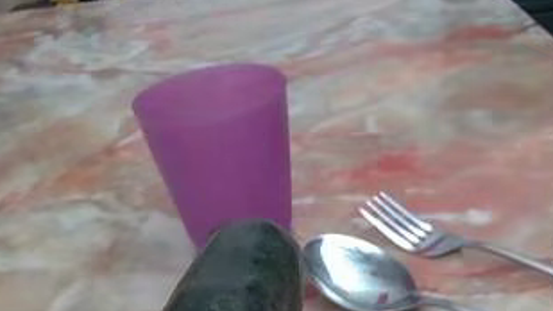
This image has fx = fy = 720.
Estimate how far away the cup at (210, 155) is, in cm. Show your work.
Real span ≈ 6.4 cm
Opposite edges: (157, 167), (288, 138)
Span in pixels = √((288 - 157)² + (167 - 138)²) = 134 px
Distance = focal length · real span / span in pixels = 720 · 6.4 / 134 = 34.4 cm
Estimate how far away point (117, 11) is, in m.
0.881
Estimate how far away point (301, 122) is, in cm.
52.2
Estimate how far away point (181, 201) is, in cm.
35.6
